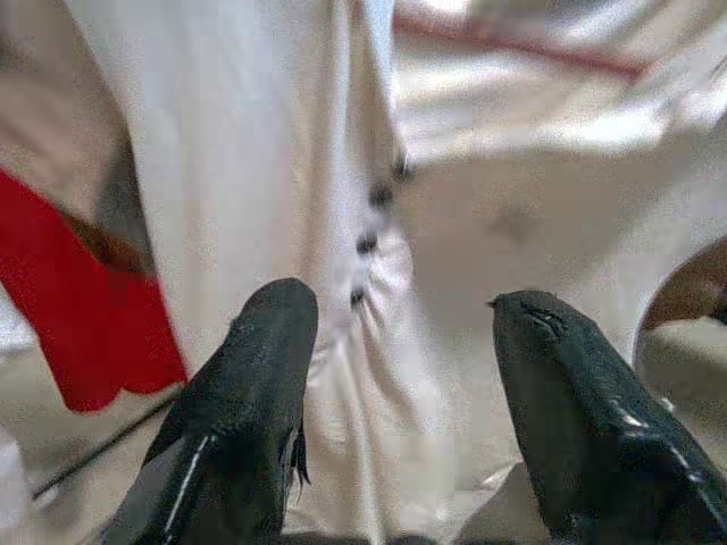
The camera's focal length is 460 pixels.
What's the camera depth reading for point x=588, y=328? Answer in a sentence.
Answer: From the viewpoint of this photo, point x=588, y=328 is 76 mm away.
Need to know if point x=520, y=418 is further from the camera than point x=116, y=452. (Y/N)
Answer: N.
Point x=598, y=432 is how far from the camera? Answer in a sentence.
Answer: Point x=598, y=432 sits 60 mm from the camera.
